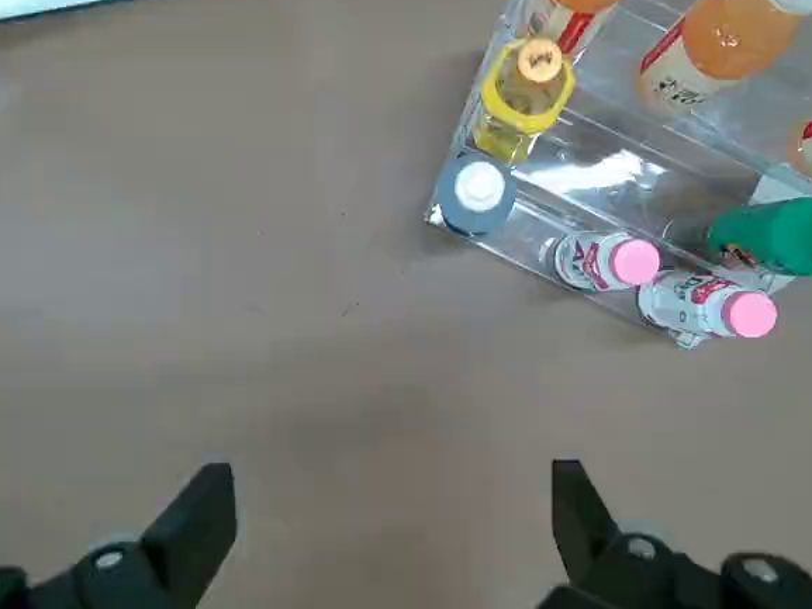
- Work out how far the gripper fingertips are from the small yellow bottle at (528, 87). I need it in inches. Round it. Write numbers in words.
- Eleven inches
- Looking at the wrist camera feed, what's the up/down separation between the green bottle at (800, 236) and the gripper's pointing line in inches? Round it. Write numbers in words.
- Up: two inches
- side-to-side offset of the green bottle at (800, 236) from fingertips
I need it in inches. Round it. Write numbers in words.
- Right: twelve inches
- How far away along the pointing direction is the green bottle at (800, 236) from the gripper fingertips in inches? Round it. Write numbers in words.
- Eleven inches
